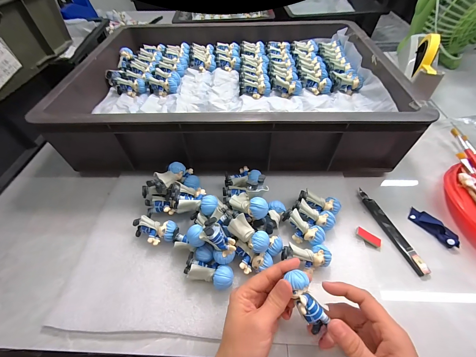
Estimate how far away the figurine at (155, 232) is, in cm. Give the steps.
Edge pixels: (132, 223), (177, 232)
Physical size across the line of sight: about 6.7 cm
Size in pixels = sqrt((177 - 132)^2 + (232 - 223)^2) = 46 px
Focal length: about 220 px
Distance from the camera = focal length * physical size / size in pixels = 220 * 6.7 / 46 = 32.0 cm
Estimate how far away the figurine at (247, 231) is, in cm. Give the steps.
Edge pixels: (231, 219), (267, 249)
Physical size across the line of sight: about 6.1 cm
Size in pixels = sqrt((267 - 231)^2 + (249 - 219)^2) = 47 px
Distance from the camera = focal length * physical size / size in pixels = 220 * 6.1 / 47 = 28.6 cm
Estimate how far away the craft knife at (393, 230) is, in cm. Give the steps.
Edge pixels: (359, 190), (426, 275)
Physical size across the line of sight: about 16.3 cm
Size in pixels = sqrt((426 - 359)^2 + (275 - 190)^2) = 108 px
Distance from the camera = focal length * physical size / size in pixels = 220 * 16.3 / 108 = 33.2 cm
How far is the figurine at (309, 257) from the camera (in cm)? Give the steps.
Edge pixels: (281, 254), (331, 258)
Physical size across the line of sight: about 6.7 cm
Size in pixels = sqrt((331 - 281)^2 + (258 - 254)^2) = 50 px
Distance from the camera = focal length * physical size / size in pixels = 220 * 6.7 / 50 = 29.5 cm
